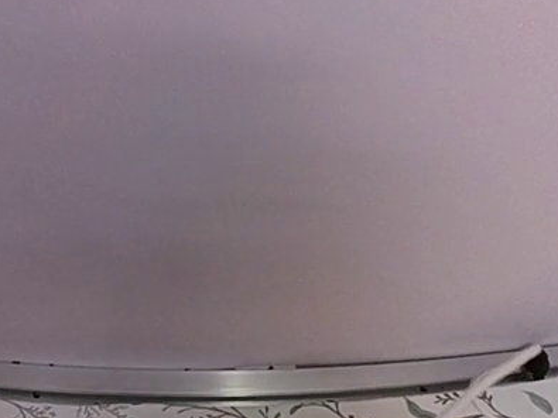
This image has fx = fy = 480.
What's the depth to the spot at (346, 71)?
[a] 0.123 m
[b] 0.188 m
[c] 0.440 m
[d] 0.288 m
b
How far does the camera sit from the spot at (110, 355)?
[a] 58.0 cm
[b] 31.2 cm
b
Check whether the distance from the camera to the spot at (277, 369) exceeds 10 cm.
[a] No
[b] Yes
b
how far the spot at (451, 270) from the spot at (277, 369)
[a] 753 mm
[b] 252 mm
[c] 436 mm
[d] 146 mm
d
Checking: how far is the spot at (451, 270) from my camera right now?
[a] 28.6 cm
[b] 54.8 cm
a
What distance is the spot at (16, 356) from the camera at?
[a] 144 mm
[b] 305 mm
b
